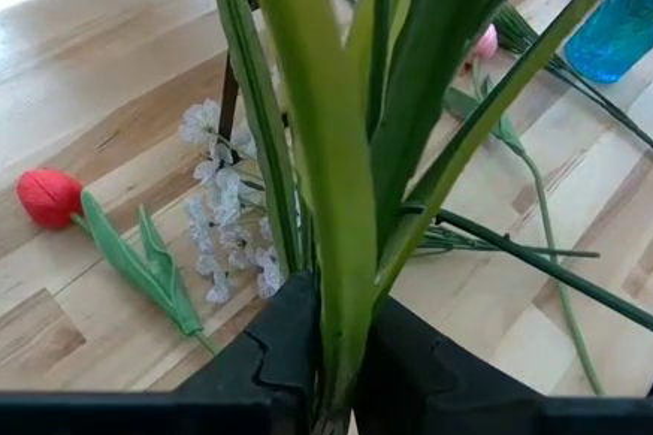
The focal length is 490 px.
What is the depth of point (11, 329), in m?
0.281
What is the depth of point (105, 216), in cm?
32.4
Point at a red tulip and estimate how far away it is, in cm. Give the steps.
Position in the image: (45, 196)
Endpoints: (47, 169), (47, 229)
Span in pixels = 229 − 169 = 60 px
True span ≈ 3.8 cm
Distance from the camera = focal length × true span ÷ span in pixels = 490 × 3.8 ÷ 60 = 31.0 cm
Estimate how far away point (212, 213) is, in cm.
33.4
